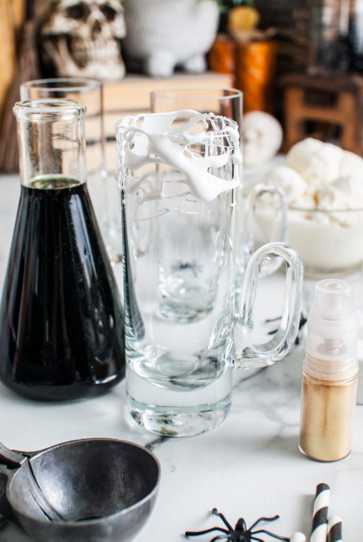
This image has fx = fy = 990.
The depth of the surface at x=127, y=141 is 48.6 centimetres.
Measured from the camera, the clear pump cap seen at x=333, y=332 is 48.1 centimetres away.
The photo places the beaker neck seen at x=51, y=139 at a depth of 51.4 centimetres.
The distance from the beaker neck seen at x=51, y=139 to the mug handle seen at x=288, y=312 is 15.3 centimetres.
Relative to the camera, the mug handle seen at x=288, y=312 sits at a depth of 51.7 centimetres.
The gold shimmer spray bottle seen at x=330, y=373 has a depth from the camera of 48.5 centimetres.
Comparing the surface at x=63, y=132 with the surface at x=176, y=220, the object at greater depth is the surface at x=176, y=220.
